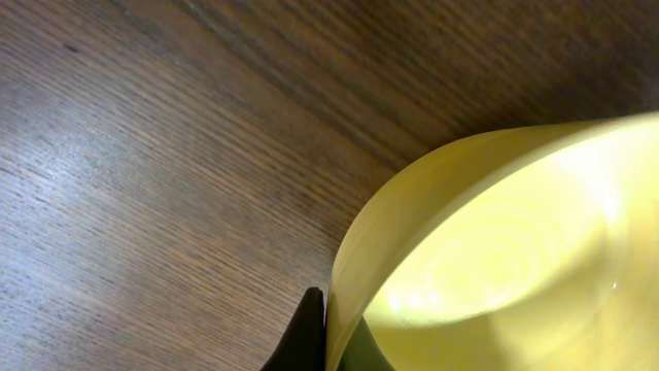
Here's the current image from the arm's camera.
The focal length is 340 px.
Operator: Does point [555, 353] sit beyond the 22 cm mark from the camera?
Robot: no
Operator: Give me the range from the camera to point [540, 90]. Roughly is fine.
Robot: 9 cm
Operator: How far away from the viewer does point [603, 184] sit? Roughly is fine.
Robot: 10 cm
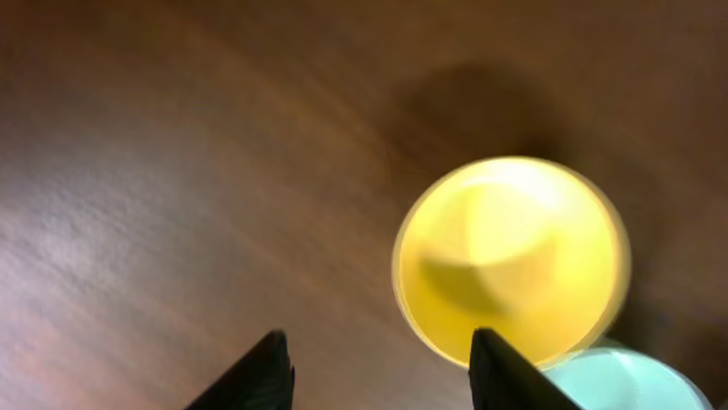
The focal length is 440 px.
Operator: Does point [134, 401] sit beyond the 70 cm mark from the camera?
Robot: no
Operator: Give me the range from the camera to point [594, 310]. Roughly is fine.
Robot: 24 cm
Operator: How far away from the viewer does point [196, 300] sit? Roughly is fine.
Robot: 30 cm
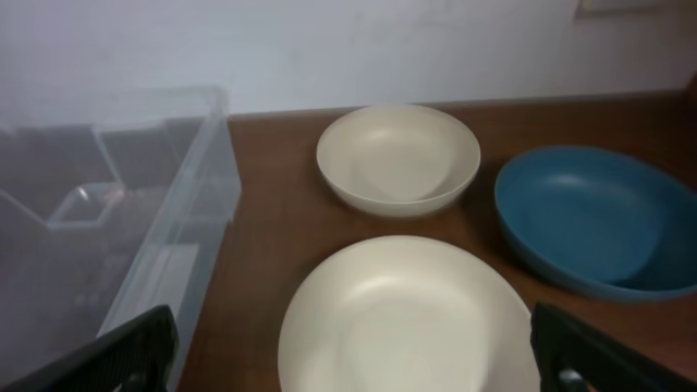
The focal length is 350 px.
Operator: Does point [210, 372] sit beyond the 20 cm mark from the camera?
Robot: yes
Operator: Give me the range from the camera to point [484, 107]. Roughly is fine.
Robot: 59 cm
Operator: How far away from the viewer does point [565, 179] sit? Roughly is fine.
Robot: 43 cm
